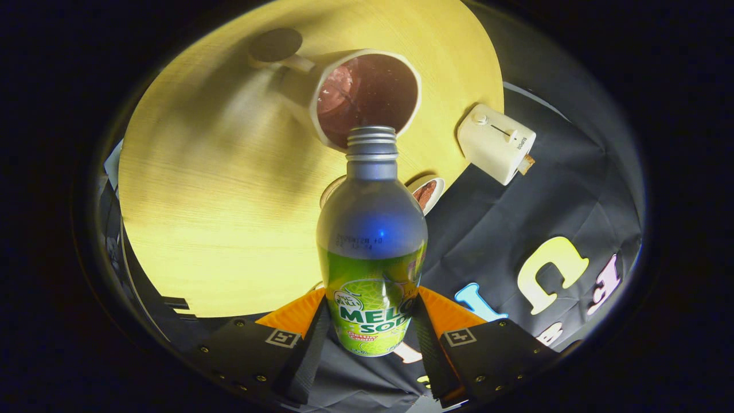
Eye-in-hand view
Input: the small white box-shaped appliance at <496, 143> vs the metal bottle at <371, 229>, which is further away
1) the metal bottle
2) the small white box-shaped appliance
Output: 2)
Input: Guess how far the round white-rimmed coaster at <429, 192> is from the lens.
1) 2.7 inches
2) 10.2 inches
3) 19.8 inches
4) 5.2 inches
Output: 3)
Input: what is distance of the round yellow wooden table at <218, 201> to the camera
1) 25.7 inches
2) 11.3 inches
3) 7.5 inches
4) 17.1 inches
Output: 3)
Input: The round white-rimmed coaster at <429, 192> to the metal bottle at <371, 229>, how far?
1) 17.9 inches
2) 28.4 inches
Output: 1)
